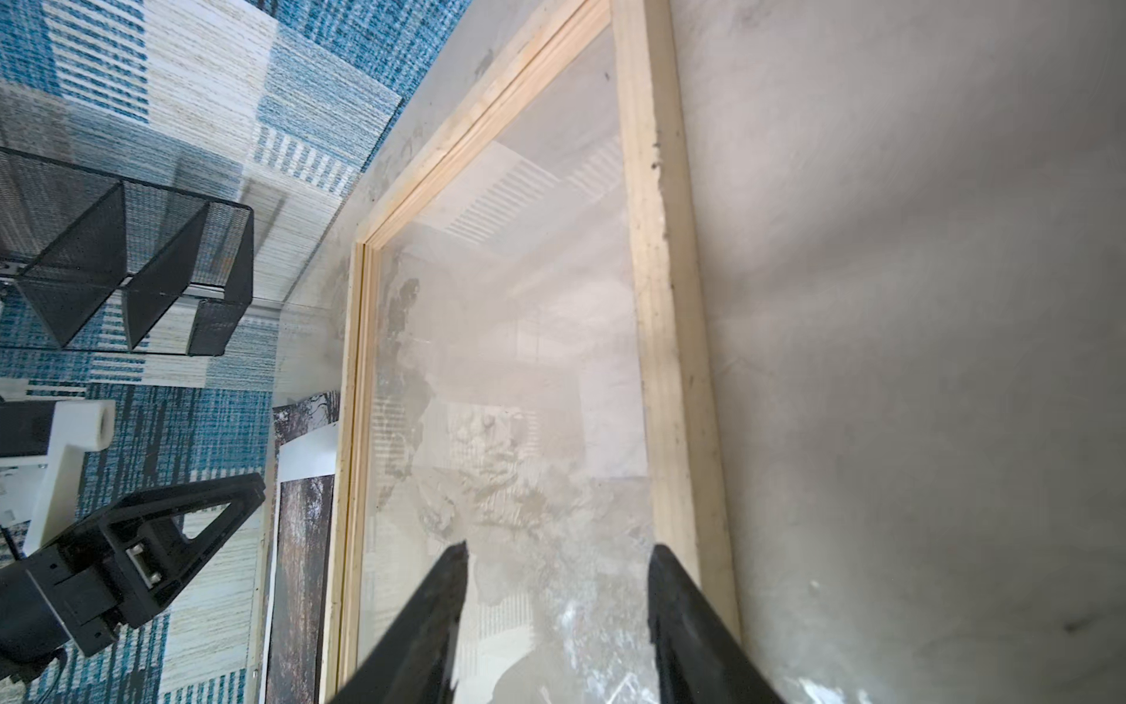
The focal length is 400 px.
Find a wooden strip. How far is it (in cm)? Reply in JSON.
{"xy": [682, 441], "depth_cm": 12.2}
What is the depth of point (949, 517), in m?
0.088
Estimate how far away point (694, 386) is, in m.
0.127
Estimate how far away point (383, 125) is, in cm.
45.0
